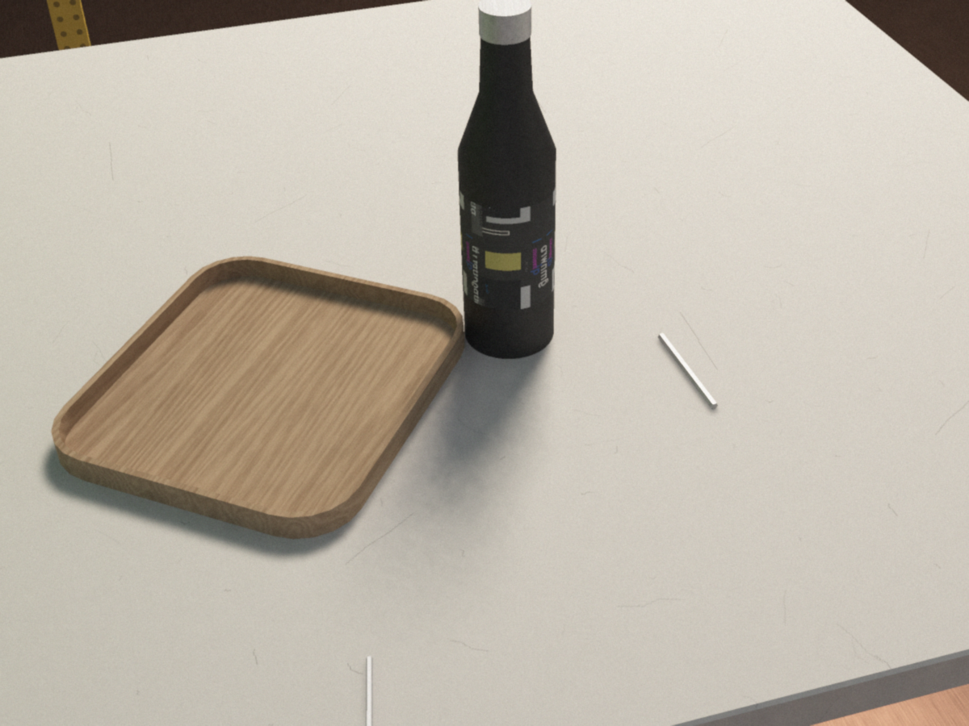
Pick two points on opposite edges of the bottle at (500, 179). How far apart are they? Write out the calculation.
Actual size ≈ 5.8 cm
Edges: (459, 179), (555, 179)
Size in pixels = 555 - 459 = 96 px
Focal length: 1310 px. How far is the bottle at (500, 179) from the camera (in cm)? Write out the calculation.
Depth = focal length × actual size / size in pixels = 1310 × 5.8 / 96 = 79.1 cm
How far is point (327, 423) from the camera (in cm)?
80.6
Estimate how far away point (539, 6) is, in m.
1.285
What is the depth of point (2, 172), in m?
1.059
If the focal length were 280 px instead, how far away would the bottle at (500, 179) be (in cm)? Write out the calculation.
Depth = focal length × actual size / size in pixels = 280 × 5.8 / 96 = 16.9 cm
